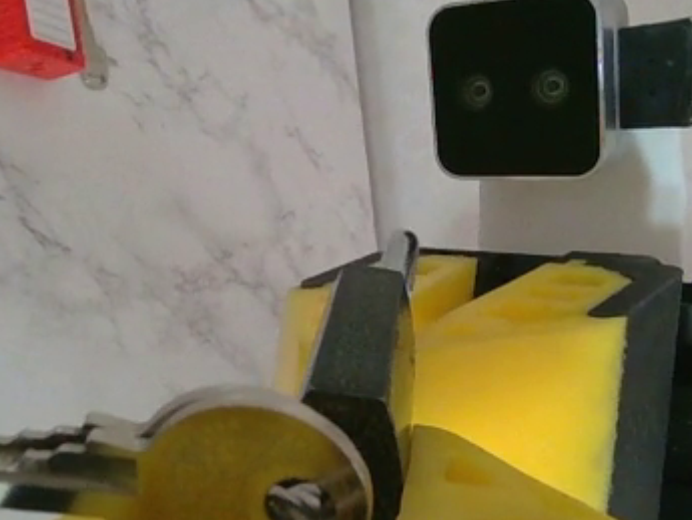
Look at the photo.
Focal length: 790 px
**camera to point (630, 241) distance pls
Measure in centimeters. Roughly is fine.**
19

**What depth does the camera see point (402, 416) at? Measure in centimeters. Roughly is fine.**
8

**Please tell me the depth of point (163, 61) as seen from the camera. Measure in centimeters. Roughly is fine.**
43

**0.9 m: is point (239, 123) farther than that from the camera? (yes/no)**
no

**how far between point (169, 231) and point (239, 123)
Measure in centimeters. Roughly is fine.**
13

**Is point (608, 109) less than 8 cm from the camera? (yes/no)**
no

